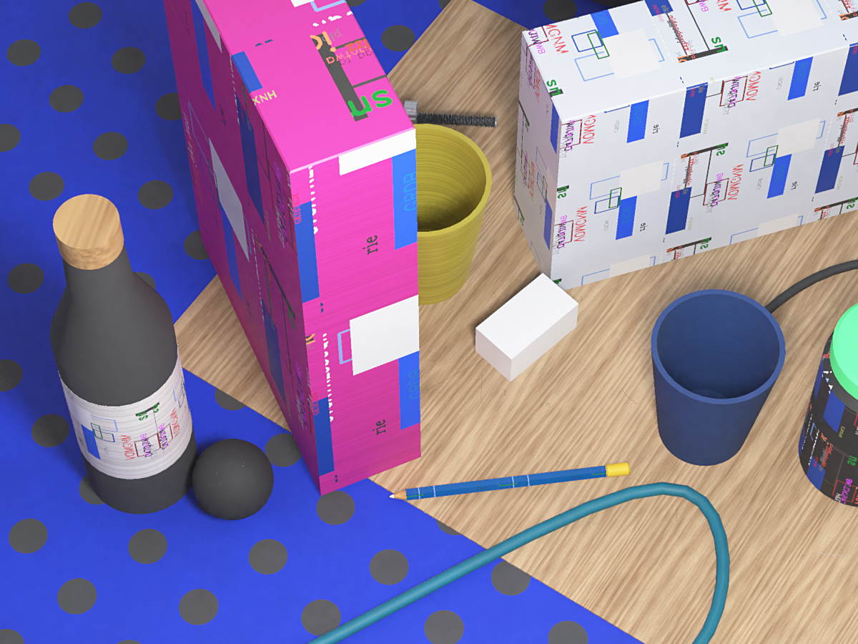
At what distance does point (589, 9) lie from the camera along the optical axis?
139.5cm

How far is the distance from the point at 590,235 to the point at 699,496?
6.06 inches

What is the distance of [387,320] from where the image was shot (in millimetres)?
1100

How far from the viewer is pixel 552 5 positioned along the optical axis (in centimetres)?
139.7

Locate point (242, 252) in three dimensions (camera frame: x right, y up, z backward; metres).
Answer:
(-0.095, 0.036, -1.173)

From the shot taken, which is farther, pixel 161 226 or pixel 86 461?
pixel 161 226

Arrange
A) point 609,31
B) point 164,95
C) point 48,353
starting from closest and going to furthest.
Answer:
point 609,31 → point 48,353 → point 164,95

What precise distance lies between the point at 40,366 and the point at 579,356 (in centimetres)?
29.8

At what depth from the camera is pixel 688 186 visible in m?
1.236

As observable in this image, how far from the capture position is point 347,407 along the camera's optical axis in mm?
1153

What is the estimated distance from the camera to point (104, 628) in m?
1.181

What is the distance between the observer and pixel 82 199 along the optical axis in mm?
1041

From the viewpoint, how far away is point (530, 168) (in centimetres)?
124.5

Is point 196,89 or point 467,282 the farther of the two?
point 467,282

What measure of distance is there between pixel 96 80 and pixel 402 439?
32.1cm

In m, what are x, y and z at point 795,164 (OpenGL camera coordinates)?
(0.200, 0.086, -1.252)

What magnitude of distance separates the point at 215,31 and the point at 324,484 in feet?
0.957
